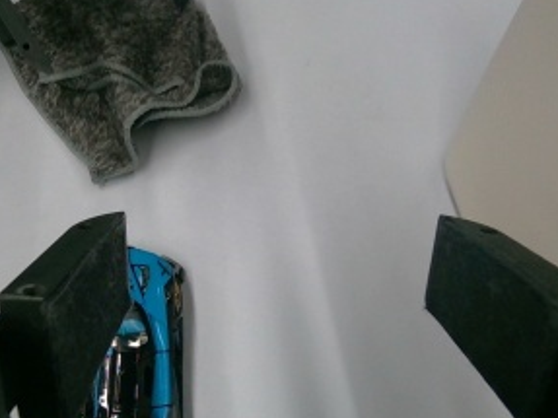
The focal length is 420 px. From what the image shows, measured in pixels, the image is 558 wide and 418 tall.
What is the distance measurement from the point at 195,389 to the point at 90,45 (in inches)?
8.87

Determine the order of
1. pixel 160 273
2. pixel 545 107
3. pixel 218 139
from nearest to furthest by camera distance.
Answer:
pixel 545 107
pixel 160 273
pixel 218 139

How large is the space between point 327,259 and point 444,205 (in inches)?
3.13

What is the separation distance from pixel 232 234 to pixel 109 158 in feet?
0.311

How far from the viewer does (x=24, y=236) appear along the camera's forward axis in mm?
258

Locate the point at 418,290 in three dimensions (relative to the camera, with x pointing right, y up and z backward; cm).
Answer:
(7.7, -4.5, -24.2)

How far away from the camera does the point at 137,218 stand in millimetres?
263

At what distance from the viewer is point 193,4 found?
0.321m

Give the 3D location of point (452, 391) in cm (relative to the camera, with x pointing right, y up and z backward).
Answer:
(8.5, -9.1, -21.9)

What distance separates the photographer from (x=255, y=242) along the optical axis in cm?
25.6

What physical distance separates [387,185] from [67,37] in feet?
0.782

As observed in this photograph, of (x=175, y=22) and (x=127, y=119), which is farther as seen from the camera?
(x=175, y=22)

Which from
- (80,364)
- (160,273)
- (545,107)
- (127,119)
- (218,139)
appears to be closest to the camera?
(80,364)

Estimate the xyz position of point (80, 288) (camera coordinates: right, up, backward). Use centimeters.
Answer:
(-3.5, -1.4, -7.1)

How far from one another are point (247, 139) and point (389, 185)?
0.098 metres

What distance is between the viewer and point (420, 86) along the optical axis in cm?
30.8

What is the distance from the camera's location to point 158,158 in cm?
28.3

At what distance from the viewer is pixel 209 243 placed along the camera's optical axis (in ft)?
0.836

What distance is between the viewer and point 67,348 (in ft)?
0.217

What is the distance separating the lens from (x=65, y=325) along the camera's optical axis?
2.58 inches

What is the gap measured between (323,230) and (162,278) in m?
0.100

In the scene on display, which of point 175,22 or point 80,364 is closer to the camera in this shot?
point 80,364

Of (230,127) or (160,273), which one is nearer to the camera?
(160,273)
